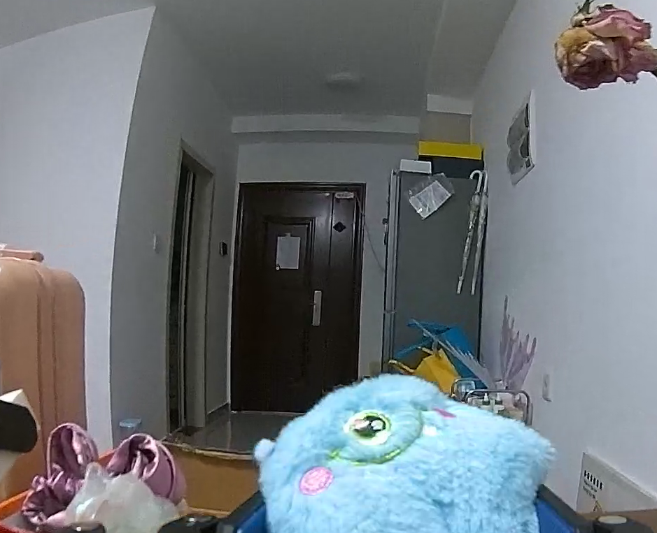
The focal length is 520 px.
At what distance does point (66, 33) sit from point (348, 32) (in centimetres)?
182.6

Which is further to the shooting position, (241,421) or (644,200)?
(241,421)

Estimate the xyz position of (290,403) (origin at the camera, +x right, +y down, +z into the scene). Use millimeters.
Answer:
(-365, 1259, 4731)

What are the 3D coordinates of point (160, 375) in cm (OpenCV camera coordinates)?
(-114.9, 69.0, 335.3)

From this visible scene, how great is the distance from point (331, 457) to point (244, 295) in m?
4.814

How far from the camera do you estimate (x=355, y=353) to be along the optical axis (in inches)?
186.43

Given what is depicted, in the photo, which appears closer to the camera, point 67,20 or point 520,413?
point 520,413

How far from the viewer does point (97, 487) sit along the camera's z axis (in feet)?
0.793

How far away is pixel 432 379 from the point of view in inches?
97.33

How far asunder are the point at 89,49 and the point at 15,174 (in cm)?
86.7

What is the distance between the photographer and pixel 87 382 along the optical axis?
261.1 cm

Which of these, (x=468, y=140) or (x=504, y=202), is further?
(x=468, y=140)

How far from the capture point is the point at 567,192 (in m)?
1.605

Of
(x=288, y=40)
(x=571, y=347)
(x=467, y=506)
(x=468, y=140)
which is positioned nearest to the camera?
(x=467, y=506)

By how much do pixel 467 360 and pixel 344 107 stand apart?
2.925 m

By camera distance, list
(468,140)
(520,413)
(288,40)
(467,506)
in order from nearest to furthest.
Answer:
(467,506)
(520,413)
(288,40)
(468,140)

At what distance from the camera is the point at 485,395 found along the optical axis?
190.7 centimetres

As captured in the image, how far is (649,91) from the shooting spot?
1.026 metres

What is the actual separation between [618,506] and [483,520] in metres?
1.193

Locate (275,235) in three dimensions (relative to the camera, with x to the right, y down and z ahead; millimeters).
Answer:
(-501, -296, 4909)

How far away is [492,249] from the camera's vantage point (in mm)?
2748

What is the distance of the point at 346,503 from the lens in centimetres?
10.9

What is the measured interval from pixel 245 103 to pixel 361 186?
4.367ft
